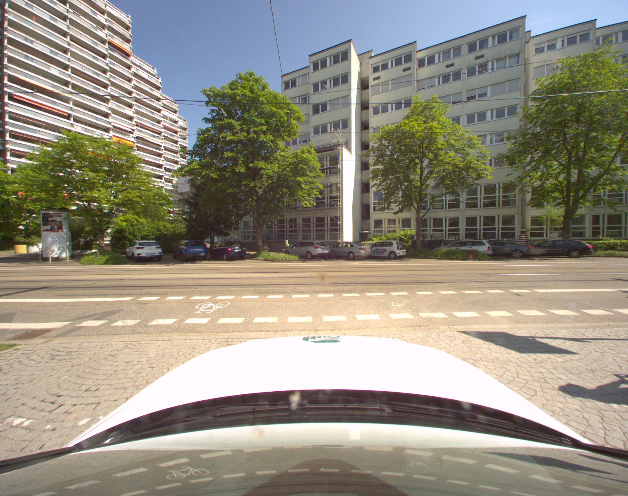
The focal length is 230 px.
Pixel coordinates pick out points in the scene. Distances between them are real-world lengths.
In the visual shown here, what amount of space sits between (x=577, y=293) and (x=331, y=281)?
273 inches

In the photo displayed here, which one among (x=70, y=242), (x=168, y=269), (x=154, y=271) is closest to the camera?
(x=154, y=271)

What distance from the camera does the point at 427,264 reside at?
1427 cm

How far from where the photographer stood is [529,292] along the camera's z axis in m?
6.66

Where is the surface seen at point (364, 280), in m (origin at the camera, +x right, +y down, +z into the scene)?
(1.73, 1.23, 8.81)

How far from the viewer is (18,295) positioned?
7.05 metres

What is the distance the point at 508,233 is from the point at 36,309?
118ft

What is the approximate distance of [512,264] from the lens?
43.6 ft

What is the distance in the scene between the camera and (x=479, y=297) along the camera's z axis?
615 centimetres

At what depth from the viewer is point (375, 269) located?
11717 millimetres

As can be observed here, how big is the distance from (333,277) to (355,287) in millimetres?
2061

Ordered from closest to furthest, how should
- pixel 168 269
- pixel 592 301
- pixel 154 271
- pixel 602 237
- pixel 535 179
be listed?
1. pixel 592 301
2. pixel 154 271
3. pixel 168 269
4. pixel 535 179
5. pixel 602 237

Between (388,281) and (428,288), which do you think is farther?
(388,281)

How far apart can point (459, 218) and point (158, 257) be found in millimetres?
33558

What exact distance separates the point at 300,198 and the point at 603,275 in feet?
56.8

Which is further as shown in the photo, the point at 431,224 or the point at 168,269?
the point at 431,224

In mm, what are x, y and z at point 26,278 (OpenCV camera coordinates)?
(-12714, 1371, 10216)

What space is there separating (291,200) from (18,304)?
19119 mm

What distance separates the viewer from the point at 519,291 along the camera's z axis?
674 cm

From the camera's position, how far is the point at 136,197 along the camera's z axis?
2028cm

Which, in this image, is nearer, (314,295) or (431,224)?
(314,295)

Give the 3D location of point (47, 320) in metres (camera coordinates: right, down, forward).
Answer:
(-5.79, 1.56, 5.01)

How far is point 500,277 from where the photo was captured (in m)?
9.05
